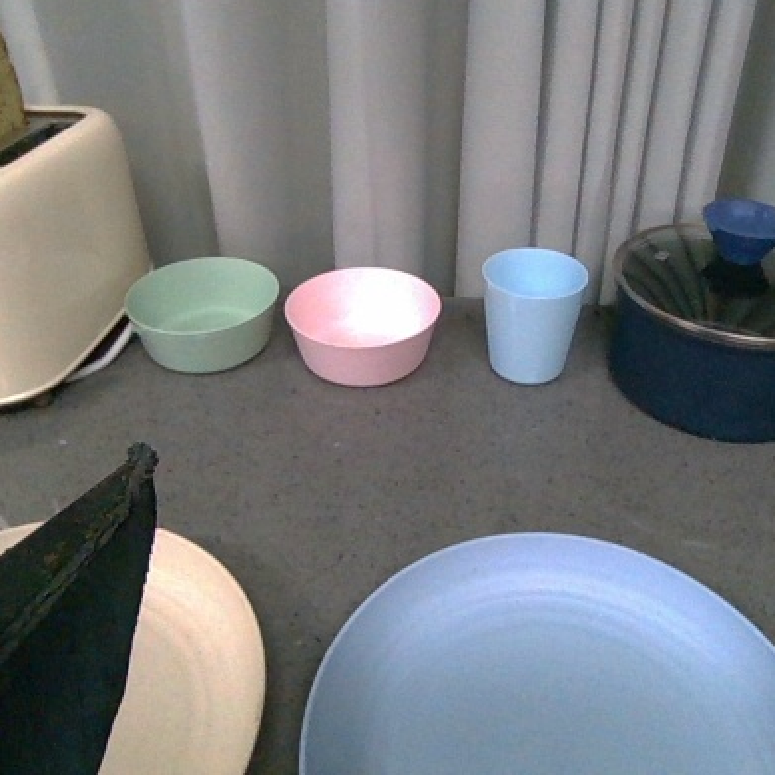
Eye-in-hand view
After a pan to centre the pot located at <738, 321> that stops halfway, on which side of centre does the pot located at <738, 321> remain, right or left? Right.
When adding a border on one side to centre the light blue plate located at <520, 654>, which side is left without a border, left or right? Left.
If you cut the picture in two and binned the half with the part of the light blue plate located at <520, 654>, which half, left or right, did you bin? Right.
